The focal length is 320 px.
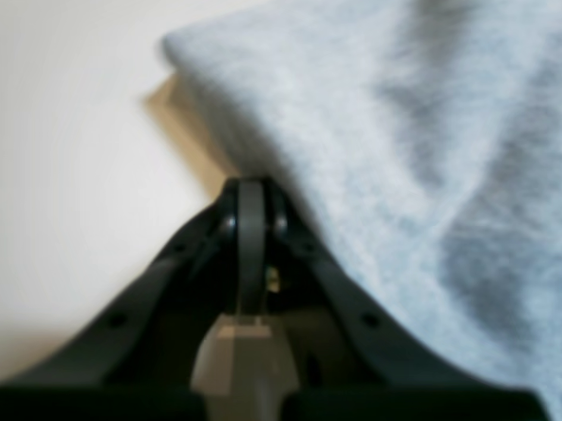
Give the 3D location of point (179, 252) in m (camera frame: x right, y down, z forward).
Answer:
(-0.027, 0.011, 0.084)

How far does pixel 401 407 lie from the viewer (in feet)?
0.134

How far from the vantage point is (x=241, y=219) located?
9.7 centimetres

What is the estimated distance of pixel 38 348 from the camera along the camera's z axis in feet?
0.430

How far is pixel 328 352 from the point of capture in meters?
0.071

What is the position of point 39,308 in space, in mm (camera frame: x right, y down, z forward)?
(-107, 44, 132)

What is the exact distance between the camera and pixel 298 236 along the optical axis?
0.095 meters

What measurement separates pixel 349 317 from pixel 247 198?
51mm

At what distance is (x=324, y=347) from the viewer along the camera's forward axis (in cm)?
7.3

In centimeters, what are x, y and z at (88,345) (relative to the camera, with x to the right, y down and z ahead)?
(-3.4, 2.4, 5.4)

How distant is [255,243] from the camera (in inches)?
3.81

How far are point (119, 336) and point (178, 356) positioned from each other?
2.4cm

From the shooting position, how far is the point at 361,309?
6.8 centimetres

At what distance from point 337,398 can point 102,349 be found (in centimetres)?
4.0

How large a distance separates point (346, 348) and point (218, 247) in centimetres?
4.6

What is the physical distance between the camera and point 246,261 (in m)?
0.097
